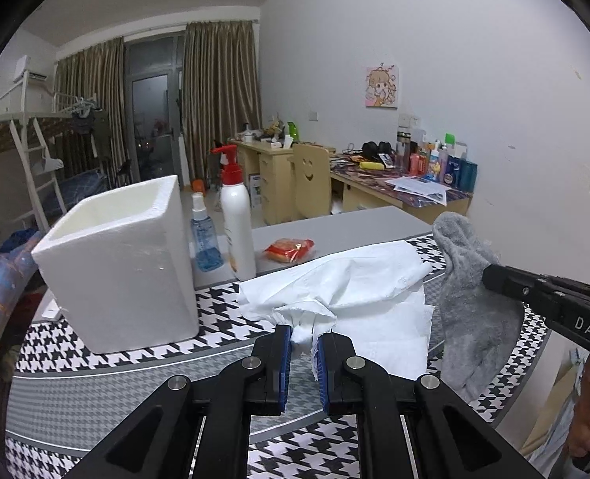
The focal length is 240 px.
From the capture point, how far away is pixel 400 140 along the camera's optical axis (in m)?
1.092

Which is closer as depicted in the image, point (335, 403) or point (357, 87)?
point (335, 403)

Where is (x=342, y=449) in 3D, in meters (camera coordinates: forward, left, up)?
(0.147, -0.040, -0.179)

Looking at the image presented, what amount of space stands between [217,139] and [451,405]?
3.825 m

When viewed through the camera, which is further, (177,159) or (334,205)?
(177,159)

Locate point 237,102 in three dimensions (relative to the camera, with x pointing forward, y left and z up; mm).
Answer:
(3211, 887, 2107)

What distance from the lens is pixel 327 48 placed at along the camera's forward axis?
1.627 metres

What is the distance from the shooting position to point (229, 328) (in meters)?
0.279

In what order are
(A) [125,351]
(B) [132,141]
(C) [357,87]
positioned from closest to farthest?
1. (A) [125,351]
2. (C) [357,87]
3. (B) [132,141]

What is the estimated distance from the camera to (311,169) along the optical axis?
1.181 meters

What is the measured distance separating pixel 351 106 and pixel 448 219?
5.840 feet

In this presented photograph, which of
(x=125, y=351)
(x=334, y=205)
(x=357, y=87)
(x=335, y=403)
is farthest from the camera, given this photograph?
(x=357, y=87)

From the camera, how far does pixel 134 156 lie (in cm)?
296.9

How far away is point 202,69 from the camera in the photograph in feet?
8.960

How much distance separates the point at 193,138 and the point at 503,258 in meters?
3.729

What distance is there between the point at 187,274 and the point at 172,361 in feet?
0.368

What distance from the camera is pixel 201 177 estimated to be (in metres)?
3.381

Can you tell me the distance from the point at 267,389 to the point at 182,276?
0.697 feet

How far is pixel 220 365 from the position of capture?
0.749 ft

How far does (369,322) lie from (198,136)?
3713 millimetres

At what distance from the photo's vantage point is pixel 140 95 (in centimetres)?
262.6

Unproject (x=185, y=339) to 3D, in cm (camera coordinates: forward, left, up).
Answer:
(25.8, 13.6, -12.0)

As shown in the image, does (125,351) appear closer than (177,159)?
Yes
